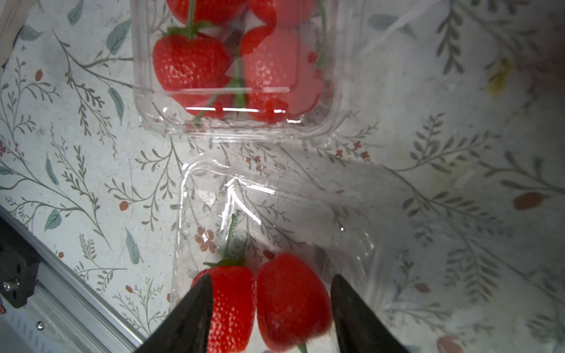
[request] By how much, and which way, is the strawberry at (293, 298) off to the side of the gripper, in mm? No need to be exact. Tell me briefly.
[reply] That's 9 millimeters to the right.
[request] Find the depth of the strawberry at (293, 298). [mm] No need to be exact. Tell me briefly.
[reply] Around 96 millimeters.
